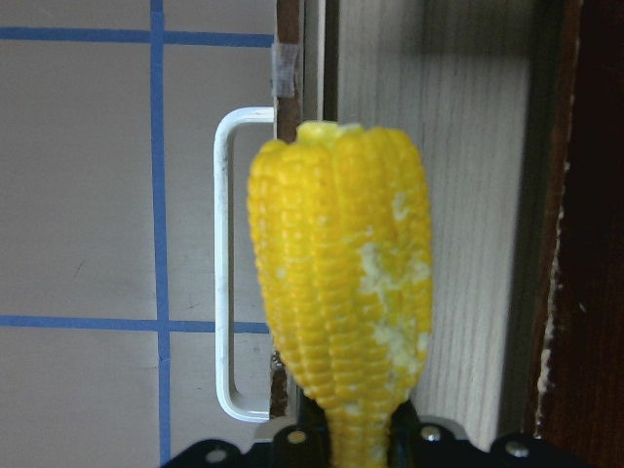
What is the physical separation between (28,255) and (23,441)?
175mm

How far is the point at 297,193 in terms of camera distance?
11.3cm

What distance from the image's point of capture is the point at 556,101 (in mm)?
172

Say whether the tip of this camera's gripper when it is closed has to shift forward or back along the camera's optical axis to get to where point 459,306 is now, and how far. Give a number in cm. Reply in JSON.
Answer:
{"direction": "forward", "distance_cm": 10.5}

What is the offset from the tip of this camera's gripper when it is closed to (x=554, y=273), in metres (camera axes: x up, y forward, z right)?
(0.043, 0.014, 0.080)

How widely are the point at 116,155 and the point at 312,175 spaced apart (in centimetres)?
30.9

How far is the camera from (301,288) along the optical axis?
0.117m

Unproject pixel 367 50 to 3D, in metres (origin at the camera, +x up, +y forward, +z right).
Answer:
(0.099, 0.242, 0.028)

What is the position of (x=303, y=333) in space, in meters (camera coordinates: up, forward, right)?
(-0.026, 0.119, -0.003)

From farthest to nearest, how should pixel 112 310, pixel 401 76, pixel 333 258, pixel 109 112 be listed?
pixel 112 310 > pixel 109 112 > pixel 401 76 > pixel 333 258

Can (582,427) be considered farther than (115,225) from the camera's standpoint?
No

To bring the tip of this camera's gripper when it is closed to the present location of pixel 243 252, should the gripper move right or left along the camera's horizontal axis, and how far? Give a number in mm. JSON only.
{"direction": "left", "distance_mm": 73}

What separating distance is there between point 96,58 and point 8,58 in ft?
0.230

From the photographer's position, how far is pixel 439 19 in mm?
239

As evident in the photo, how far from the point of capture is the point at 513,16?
0.781 feet

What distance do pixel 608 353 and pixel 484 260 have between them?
9.0 centimetres

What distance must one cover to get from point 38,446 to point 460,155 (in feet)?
1.447

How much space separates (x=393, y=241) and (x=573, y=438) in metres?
0.137

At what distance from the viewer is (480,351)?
0.886ft

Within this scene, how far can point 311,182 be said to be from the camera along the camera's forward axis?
0.113 metres

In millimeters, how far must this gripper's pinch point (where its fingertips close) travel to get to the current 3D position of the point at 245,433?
292

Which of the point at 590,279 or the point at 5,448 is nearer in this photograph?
the point at 590,279

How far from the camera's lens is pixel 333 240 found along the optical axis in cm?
11.3

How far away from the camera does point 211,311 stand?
39.4 centimetres

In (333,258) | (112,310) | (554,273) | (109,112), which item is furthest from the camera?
(112,310)

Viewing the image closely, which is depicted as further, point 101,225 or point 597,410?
point 101,225

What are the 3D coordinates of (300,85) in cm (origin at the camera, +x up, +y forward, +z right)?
(6.0, 18.1, -0.6)
